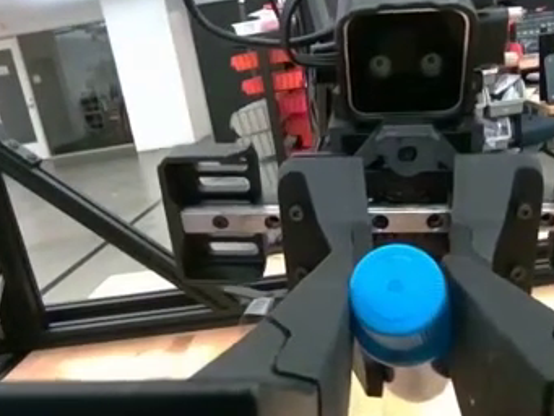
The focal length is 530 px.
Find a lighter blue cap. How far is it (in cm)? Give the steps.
Position in the image: (400, 301)
Opposite edges: (399, 244), (399, 366)
Span in pixels = 366 - 244 = 122 px
Actual span: about 2.1 cm
Distance = focal length * actual span / span in pixels = 530 * 2.1 / 122 = 9.1 cm
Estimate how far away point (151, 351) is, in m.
0.515
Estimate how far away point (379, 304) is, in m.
0.087
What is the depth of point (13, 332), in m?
0.532
